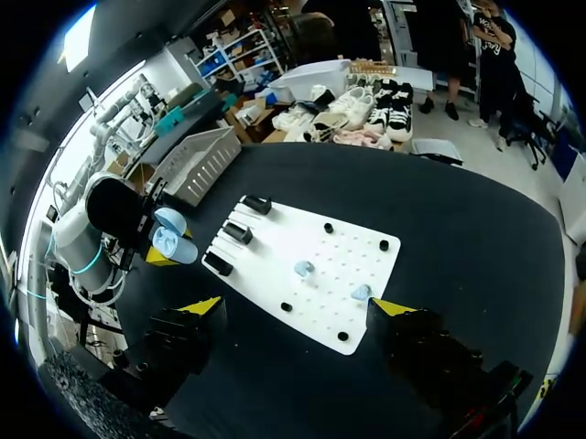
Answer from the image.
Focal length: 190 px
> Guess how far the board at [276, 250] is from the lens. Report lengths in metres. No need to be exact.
0.28 metres
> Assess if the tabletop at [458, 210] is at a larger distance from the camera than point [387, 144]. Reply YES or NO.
NO
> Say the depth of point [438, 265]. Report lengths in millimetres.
195 millimetres
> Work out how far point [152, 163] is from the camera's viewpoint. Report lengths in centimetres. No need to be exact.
110 centimetres
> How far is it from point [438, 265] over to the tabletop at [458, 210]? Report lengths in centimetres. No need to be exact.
10 centimetres
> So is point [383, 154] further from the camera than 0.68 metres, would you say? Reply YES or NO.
NO
